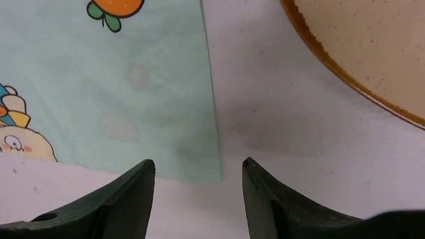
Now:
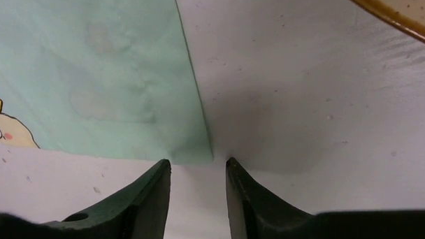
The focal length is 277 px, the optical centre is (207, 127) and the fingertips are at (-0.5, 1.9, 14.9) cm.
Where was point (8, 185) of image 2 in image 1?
[10, 195]
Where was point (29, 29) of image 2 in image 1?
[76, 62]
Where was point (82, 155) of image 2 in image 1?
[98, 171]
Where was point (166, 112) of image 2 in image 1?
[186, 139]
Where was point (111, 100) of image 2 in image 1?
[138, 126]
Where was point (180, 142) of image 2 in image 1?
[193, 164]
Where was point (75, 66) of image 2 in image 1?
[111, 95]
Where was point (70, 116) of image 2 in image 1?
[96, 136]
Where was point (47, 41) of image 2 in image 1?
[92, 73]
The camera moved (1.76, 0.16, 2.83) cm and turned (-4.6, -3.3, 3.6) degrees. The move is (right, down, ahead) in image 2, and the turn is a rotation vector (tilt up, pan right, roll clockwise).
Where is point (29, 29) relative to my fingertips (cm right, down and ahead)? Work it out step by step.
In image 1: (76, 62)
Lens distortion: small
Without the rotation = (76, 62) rotated by (4.6, 3.3, -3.6) degrees = (88, 48)
Parallax in x = 88 − 29 = 59 px
Pixels from centre = 88 − 207 = -119 px
Depth = (focal length × move right − pixels from centre × move ahead) / parallax = (277 × 1.76 − (-119) × 2.83) / 59 = (487.52 − (-336.77)) / 59 = 824.29 / 59 = 14.0 cm
Right of the camera ≈ -9.2 cm
Down from the camera ≈ -5.1 cm
From the fingertips = (right, down, depth) − fingertips = (-9.2, -5.1, 14.0) − (-0.5, 1.9, 14.9) = (-8.7, -7.0, -0.9) cm
Between the fingers? no
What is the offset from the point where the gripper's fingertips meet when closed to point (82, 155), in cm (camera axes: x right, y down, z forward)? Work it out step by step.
In image 1: (98, 171)
Lens distortion: small
Without the rotation = (98, 171) rotated by (4.6, 3.3, -3.6) degrees = (119, 154)
Parallax in x = 119 − 82 = 37 px
Pixels from centre = 119 − 207 = -88 px
Depth = (focal length × move right − pixels from centre × move ahead) / parallax = (277 × 1.76 − (-88) × 2.83) / 37 = (487.52 − (-249.04)) / 37 = 736.56 / 37 = 19.9 cm
Right of the camera = (x − centre x) × depth / focal length = (82 − 207) × 19.9 / 277 = -9.0 cm
Down from the camera = (y − centre y) × depth / focal length = (155 − 127) × 19.9 / 277 = 2.0 cm
From the fingertips = (right, down, depth) − fingertips = (-9.0, 2.0, 19.9) − (-0.5, 1.9, 14.9) = (-8.5, 0.1, 5.0) cm
Between the fingers? no
